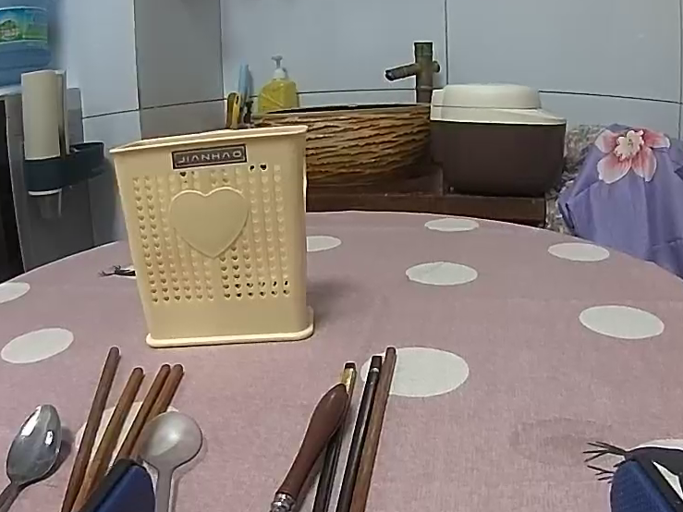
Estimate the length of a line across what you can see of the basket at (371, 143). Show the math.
Actual size: about 13.5 cm
Edges: (342, 107), (346, 181)
Size in pixels = sqrt((346 - 342)^2 + (181 - 107)^2) = 74 px
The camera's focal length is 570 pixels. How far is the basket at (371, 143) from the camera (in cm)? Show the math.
Depth = focal length * actual size / size in pixels = 570 * 13.5 / 74 = 104.0 cm
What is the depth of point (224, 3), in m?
1.317
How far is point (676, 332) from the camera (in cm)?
41.1
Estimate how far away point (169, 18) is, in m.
1.102
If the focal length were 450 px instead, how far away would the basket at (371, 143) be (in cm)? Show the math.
Depth = focal length * actual size / size in pixels = 450 * 13.5 / 74 = 82.1 cm
